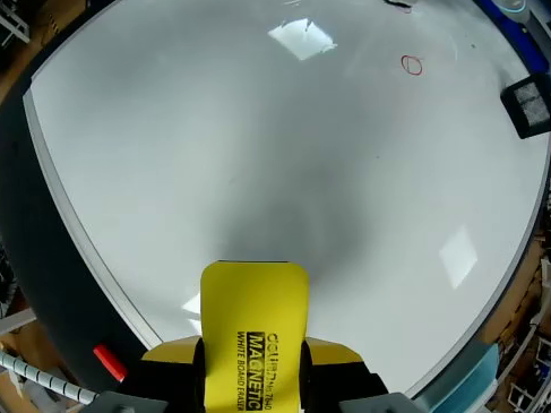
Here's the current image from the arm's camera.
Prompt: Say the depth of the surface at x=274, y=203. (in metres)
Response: About 0.163 m

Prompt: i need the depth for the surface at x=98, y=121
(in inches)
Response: About 6.2 in

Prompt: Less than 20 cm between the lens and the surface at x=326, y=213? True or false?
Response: True

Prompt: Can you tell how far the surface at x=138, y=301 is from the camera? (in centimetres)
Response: About 14.9 cm

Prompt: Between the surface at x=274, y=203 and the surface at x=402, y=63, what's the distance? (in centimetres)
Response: About 19.5 cm

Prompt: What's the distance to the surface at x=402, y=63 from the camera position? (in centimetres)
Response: About 18.4 cm

